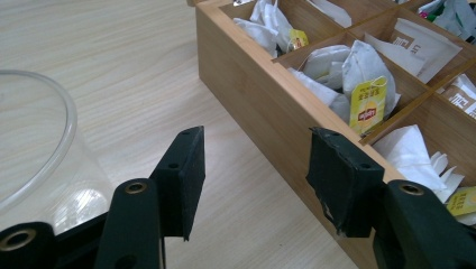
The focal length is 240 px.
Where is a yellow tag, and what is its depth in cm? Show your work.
Location: (461, 204)
Edge pixels: (461, 189), (461, 214)
Size in the image = 214 - 189 = 25 px
Actual size ~ 1.6 cm
Depth = focal length * actual size / size in the image = 240 * 1.6 / 25 = 15.4 cm
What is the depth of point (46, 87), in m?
0.10
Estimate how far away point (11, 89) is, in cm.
11.0
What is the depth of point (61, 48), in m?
0.25
